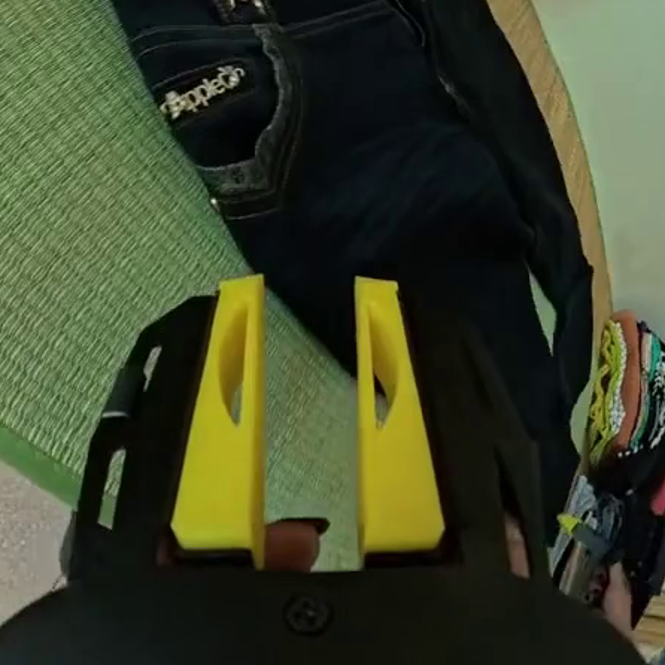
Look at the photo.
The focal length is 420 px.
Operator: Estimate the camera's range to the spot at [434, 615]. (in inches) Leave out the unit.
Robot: 2.0
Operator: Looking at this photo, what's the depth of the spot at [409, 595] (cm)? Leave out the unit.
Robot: 5.2
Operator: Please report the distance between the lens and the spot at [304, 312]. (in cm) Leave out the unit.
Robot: 32.2
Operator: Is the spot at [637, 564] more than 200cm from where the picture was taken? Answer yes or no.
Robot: No
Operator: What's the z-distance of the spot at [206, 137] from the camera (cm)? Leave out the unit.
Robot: 23.6
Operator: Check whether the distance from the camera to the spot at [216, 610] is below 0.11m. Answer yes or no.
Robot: Yes
